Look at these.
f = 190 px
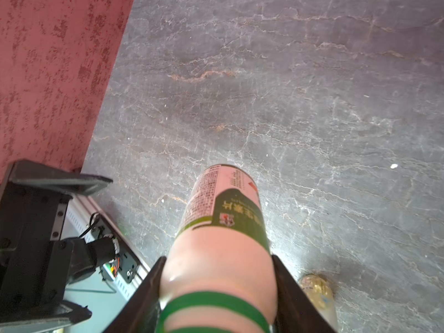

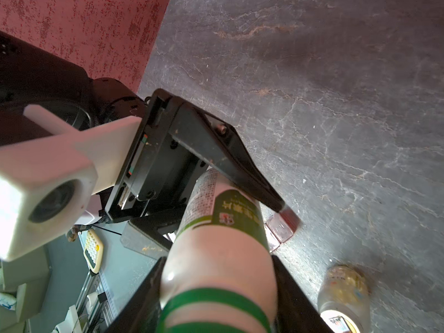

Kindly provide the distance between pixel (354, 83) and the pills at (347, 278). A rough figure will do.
24 centimetres.

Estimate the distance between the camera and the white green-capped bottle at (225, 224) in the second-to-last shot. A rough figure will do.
8 centimetres.

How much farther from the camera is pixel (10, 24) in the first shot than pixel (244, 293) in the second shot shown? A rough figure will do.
31 centimetres.

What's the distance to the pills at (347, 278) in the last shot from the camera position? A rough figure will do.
25 centimetres.

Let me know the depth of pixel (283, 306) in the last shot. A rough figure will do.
7 centimetres.

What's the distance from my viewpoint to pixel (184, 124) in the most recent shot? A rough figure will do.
11 centimetres.

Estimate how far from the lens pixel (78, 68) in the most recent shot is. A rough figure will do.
14 centimetres.

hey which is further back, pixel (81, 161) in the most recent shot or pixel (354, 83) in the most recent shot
Pixel (354, 83) in the most recent shot.

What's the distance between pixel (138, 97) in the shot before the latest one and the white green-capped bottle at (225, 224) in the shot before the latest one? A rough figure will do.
49 centimetres.

